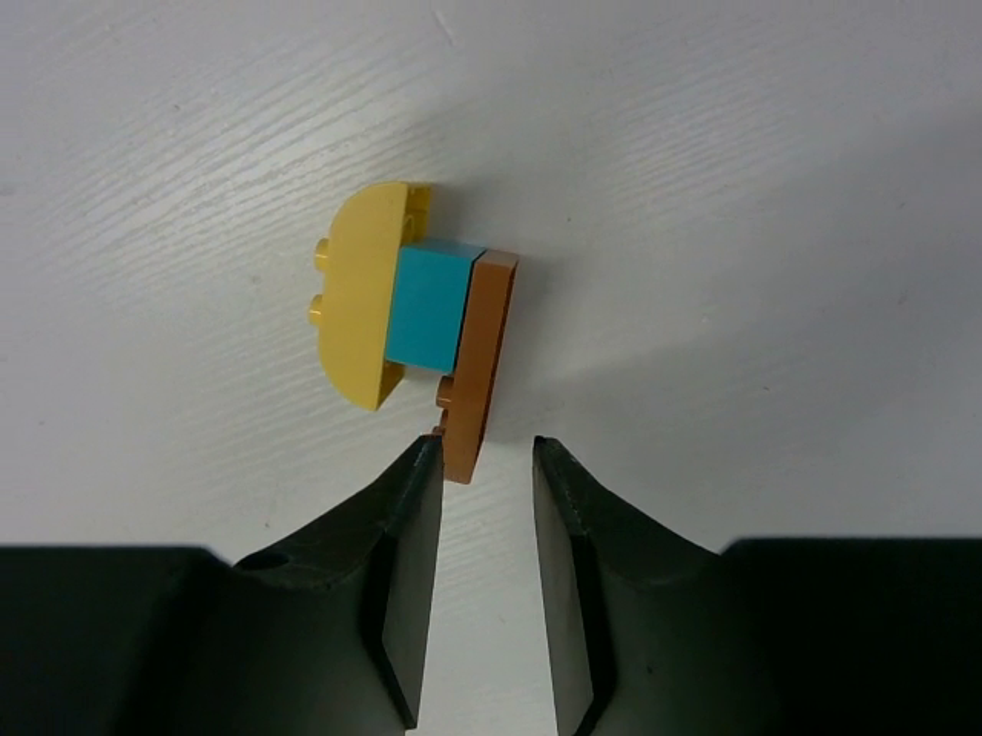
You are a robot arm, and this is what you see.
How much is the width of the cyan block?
0.019m
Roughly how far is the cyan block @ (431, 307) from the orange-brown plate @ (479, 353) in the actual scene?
0.017m
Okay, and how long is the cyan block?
0.032m
